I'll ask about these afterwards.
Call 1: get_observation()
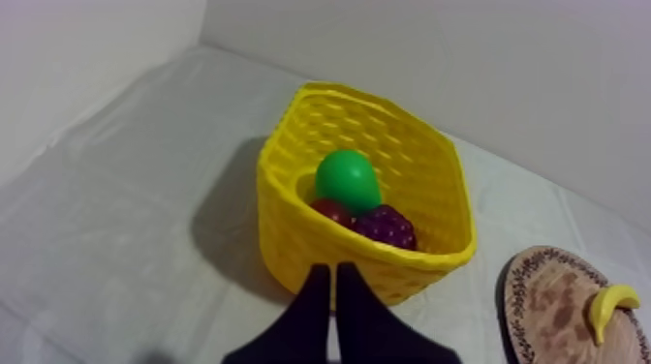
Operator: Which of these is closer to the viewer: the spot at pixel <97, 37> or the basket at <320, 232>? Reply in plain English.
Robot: Comparing the spot at pixel <97, 37> and the basket at <320, 232>, the smaller distance from the camera belongs to the basket at <320, 232>.
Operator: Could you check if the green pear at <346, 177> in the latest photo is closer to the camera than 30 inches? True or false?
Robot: true
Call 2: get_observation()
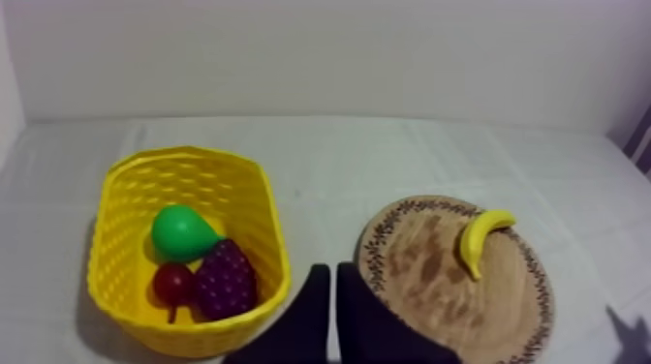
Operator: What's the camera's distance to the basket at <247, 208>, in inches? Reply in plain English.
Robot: From the viewpoint of this photo, the basket at <247, 208> is 17.5 inches away.
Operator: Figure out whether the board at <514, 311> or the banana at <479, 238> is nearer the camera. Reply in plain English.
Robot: Comparing the banana at <479, 238> and the board at <514, 311>, the smaller distance from the camera belongs to the board.
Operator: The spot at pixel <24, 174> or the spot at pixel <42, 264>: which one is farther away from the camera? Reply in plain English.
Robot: Of the spot at pixel <24, 174> and the spot at pixel <42, 264>, the more distant from the viewpoint is the spot at pixel <24, 174>.
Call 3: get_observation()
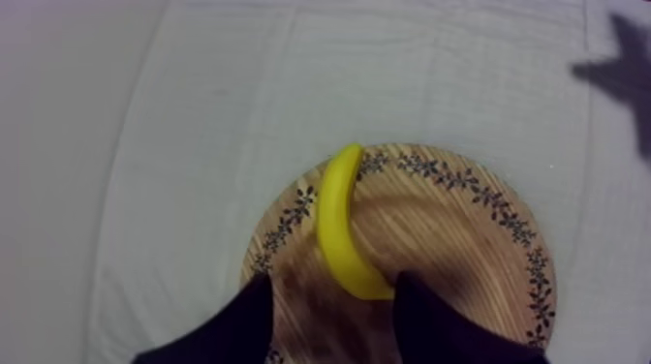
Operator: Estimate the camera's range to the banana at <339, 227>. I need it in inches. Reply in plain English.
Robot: The banana at <339, 227> has a depth from the camera of 13.8 inches.
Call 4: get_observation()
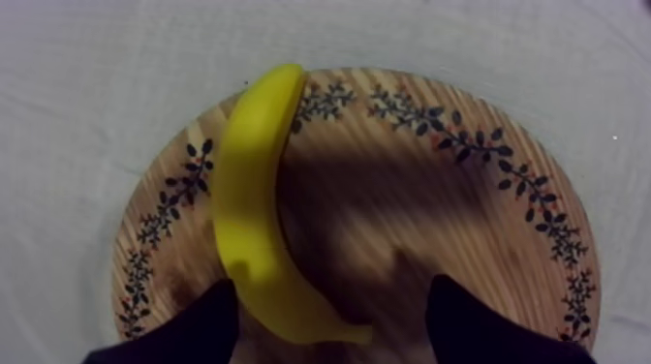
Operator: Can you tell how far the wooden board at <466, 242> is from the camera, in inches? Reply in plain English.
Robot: In this image, the depth of the wooden board at <466, 242> is roughly 7.7 inches.
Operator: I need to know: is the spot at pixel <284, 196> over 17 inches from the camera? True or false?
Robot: false
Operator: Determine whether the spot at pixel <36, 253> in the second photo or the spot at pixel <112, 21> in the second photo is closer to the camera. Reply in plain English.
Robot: Between the spot at pixel <112, 21> in the second photo and the spot at pixel <36, 253> in the second photo, the nearer to the camera turns out to be the spot at pixel <36, 253> in the second photo.
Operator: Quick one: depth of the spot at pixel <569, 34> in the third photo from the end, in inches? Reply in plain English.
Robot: The estimated depth of the spot at pixel <569, 34> in the third photo from the end from the camera is 27.9 inches.
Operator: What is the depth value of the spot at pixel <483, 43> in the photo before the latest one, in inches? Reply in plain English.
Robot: From the lens, the spot at pixel <483, 43> in the photo before the latest one is about 14.1 inches away.
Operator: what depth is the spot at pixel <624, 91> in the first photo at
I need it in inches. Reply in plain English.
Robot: The depth at the spot at pixel <624, 91> in the first photo is 21.9 inches.
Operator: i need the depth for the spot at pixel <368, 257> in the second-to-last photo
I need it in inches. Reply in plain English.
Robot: The camera sees the spot at pixel <368, 257> in the second-to-last photo at a depth of 14.4 inches.
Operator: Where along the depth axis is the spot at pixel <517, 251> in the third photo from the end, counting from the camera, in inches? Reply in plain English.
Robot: Looking through the camera, the spot at pixel <517, 251> in the third photo from the end is about 20.8 inches away.
